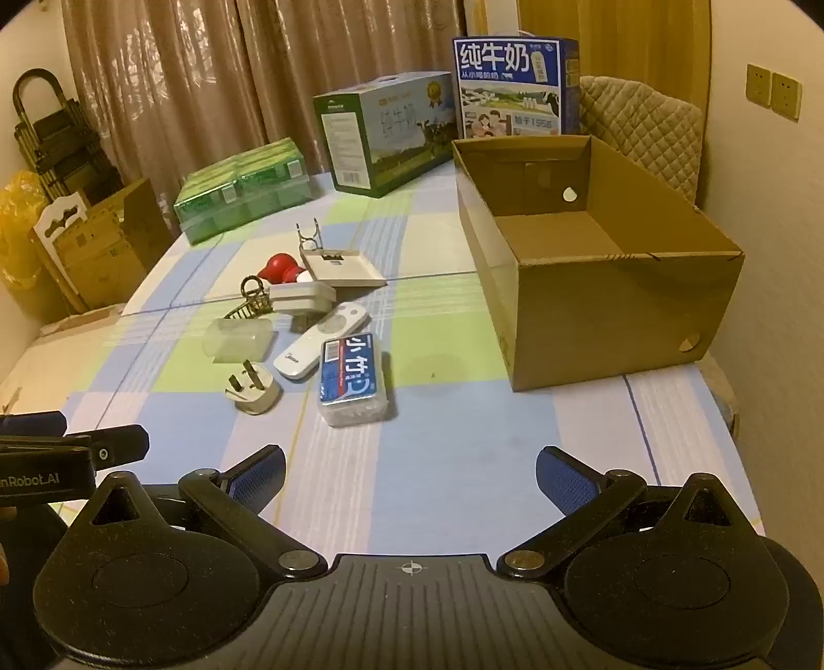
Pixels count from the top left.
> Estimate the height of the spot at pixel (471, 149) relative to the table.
It's 113 millimeters up.
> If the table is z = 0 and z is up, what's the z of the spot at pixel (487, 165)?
Its height is 87 millimeters.
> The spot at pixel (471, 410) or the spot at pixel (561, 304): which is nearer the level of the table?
It's the spot at pixel (471, 410).
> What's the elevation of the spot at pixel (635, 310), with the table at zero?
It's 80 millimeters up.
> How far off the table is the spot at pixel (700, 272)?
Its height is 115 millimeters.
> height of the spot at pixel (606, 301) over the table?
Its height is 93 millimeters.
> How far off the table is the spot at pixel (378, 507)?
It's 0 millimeters up.
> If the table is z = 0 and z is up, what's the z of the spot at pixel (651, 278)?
It's 110 millimeters up.
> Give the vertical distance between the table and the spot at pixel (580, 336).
It's 59 millimeters up.
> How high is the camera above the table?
It's 266 millimeters up.
